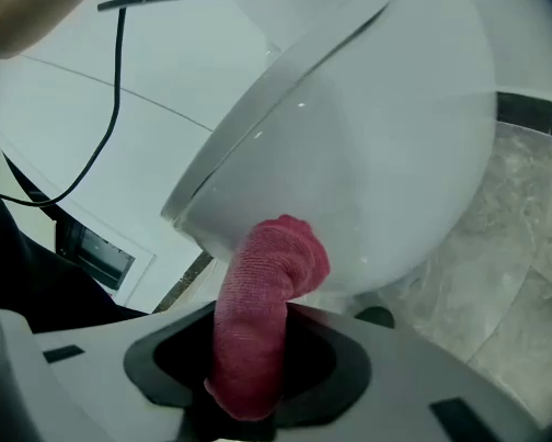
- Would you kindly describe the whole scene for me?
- A gripper is holding a bunched-up, reddish-pink piece of fabric in front of a large, smooth white curved object. Pale walls and flooring surround it, and a dark cable hangs at the upper left.
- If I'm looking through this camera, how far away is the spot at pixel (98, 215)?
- Roughly 65.5 cm from the viewpoint.
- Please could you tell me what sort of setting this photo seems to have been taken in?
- It appears to be an indoor space with pale surfaces and a smooth, stone-like floor.
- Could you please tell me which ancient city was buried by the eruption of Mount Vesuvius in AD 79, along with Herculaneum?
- Pompeii
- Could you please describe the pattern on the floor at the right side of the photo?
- It has a mottled, marble-like pattern in pale grey tones.
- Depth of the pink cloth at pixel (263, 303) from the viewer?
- Depth: 7.1 cm.
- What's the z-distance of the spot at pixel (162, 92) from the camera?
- About 57.3 cm from the camera.
